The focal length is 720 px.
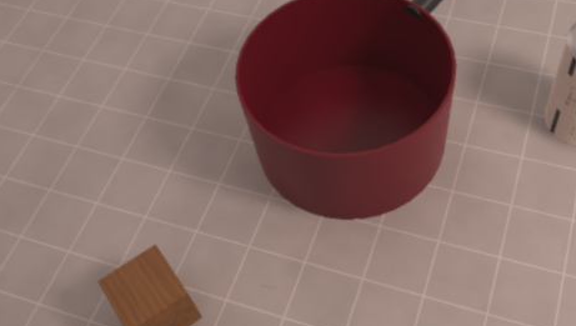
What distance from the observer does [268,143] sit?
626 mm

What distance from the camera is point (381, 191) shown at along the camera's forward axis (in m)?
0.648

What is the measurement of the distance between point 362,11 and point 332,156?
7.78 inches

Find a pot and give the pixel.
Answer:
(357, 89)

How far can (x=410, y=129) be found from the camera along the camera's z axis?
731 mm

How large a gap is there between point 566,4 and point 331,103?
299 mm

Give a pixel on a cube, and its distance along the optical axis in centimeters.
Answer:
(149, 300), 60.4 centimeters

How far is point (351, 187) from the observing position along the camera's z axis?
0.635 m

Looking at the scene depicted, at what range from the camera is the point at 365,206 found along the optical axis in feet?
2.186

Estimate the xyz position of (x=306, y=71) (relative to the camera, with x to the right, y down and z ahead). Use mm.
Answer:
(21, -100, 780)

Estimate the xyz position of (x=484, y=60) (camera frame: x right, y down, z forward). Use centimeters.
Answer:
(21.5, -11.2, 77.4)

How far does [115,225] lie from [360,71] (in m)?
0.305

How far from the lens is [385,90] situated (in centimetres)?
76.3

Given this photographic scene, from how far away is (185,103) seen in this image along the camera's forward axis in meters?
0.791

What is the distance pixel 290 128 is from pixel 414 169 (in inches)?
6.33

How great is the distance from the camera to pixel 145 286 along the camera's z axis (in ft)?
2.007
